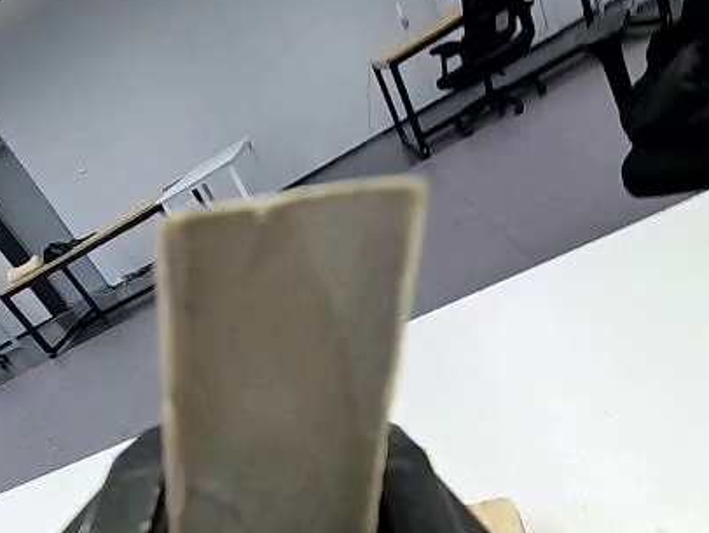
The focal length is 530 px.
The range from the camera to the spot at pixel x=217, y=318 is 0.055 meters.
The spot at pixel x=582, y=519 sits 0.253 meters from the camera.
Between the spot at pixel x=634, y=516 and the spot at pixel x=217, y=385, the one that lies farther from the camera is the spot at pixel x=634, y=516.
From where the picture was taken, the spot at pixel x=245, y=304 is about 0.056 meters away.
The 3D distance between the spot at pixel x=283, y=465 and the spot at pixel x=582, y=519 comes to 0.251 meters.
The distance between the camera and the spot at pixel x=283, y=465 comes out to 0.055 meters.
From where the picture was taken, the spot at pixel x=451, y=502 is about 0.064 meters away.
